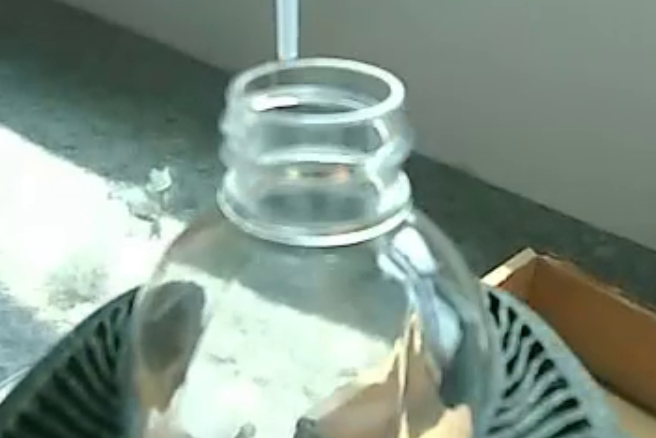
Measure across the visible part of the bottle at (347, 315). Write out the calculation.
True size ≈ 4.4 cm
Edge pixels: (134, 319), (485, 314)
Size in the image = √((485 - 134)² + (319 - 314)²) = 351 px
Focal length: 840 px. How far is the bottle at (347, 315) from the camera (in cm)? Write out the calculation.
Depth = focal length · true size / size in the image = 840 · 4.4 / 351 = 10.5 cm
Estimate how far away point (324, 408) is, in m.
0.097
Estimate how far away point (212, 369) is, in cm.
10.0
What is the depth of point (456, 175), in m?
0.505
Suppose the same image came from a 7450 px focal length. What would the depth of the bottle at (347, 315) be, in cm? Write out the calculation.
Depth = focal length · true size / size in the image = 7450 · 4.4 / 351 = 93.4 cm
